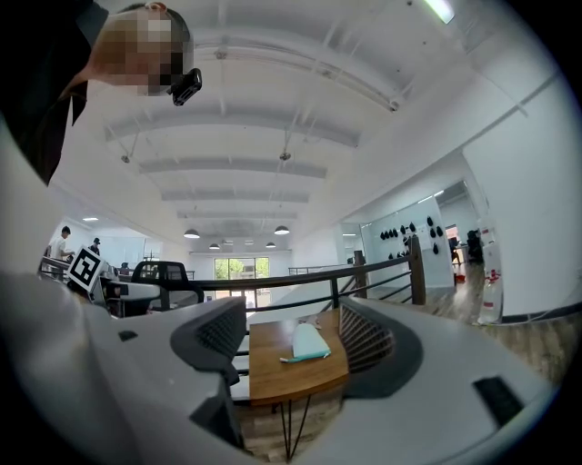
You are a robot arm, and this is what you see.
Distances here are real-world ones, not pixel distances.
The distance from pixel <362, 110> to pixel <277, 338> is 3.4 meters.
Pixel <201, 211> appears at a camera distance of 4.9 meters.
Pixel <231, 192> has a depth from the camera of 4.4 meters.
